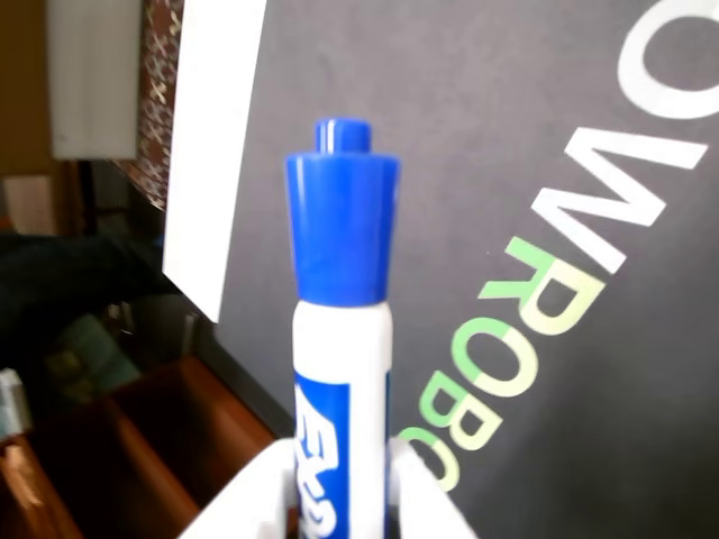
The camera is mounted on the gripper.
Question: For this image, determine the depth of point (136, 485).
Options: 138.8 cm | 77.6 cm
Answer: 138.8 cm

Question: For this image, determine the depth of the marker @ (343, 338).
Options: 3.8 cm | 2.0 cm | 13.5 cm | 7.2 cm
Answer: 7.2 cm

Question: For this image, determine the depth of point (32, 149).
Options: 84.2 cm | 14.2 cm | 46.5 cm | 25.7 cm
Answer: 46.5 cm

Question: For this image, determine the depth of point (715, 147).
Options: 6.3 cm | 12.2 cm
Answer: 12.2 cm

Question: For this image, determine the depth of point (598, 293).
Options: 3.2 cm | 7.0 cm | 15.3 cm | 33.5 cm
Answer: 15.3 cm

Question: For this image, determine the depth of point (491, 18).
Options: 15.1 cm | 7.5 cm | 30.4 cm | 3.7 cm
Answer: 15.1 cm

